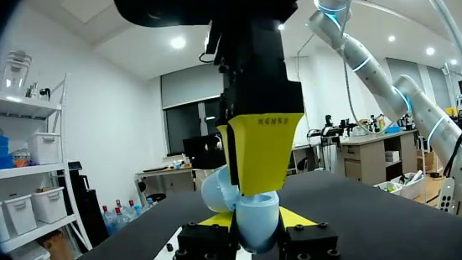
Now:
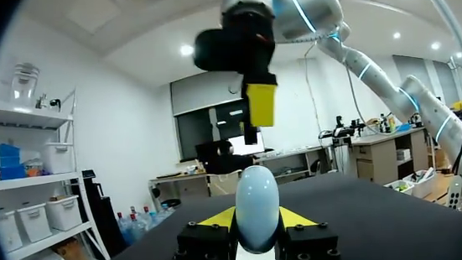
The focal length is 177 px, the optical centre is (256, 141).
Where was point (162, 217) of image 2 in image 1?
[147, 211]
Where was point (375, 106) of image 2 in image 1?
[365, 107]
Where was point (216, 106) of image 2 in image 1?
[206, 101]
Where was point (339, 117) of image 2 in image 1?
[328, 116]
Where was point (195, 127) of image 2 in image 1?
[183, 122]
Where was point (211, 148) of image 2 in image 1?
[199, 142]
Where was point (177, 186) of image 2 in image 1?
[163, 180]
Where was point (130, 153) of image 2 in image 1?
[117, 145]
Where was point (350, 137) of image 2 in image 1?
[338, 136]
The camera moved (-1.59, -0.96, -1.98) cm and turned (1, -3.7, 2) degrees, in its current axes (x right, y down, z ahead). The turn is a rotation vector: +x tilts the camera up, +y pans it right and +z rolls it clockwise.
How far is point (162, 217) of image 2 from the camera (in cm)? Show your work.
In image 1: (147, 211)
Lens distortion: too large to triangulate
Depth by eye ≈ 147.3 cm
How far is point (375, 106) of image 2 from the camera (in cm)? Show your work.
In image 1: (365, 107)
Lens distortion: too large to triangulate
Depth by eye ≈ 253.9 cm
